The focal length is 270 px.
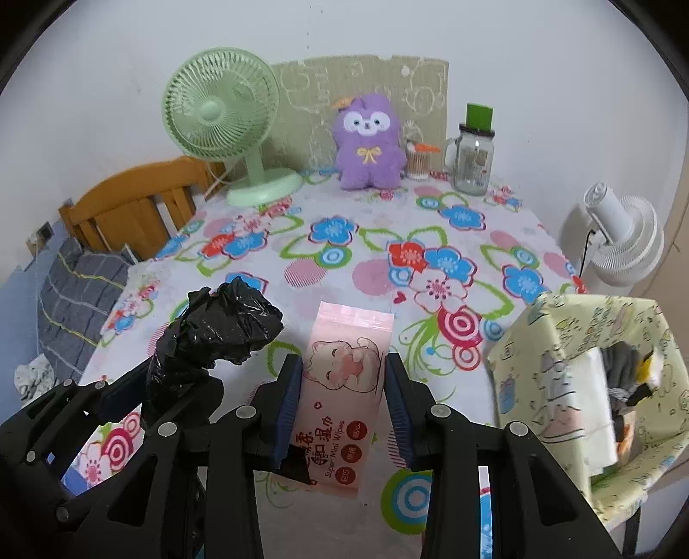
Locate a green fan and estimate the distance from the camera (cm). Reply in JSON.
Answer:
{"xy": [220, 111], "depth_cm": 30.9}

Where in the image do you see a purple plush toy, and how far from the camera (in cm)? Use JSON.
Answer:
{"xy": [370, 145], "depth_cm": 43.9}

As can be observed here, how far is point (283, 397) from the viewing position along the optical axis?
0.282 ft

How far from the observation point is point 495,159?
1.690 ft

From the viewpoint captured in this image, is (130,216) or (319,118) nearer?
(319,118)

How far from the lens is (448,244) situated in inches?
13.72

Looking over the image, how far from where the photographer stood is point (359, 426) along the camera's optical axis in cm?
10.5

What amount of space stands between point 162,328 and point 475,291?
15.13 inches

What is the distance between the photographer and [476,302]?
0.271 m

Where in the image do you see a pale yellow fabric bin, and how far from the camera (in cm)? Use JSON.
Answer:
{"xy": [556, 357], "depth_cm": 11.3}

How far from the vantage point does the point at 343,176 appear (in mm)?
481

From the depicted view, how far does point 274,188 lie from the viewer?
1.615ft

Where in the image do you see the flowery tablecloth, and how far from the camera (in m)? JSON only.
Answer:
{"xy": [388, 240], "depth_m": 0.361}

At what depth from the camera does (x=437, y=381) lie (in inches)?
8.40

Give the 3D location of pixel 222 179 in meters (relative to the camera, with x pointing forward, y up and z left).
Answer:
(0.605, 0.305, 0.318)

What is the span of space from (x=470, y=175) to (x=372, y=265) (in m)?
0.307

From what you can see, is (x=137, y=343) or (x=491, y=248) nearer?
(x=137, y=343)

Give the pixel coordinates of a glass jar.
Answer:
[472, 163]

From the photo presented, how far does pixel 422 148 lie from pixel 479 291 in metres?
0.336

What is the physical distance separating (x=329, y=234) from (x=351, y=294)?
0.422ft

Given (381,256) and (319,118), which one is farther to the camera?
(319,118)

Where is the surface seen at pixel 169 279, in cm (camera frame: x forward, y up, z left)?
(34.2, 2.3, 26.3)
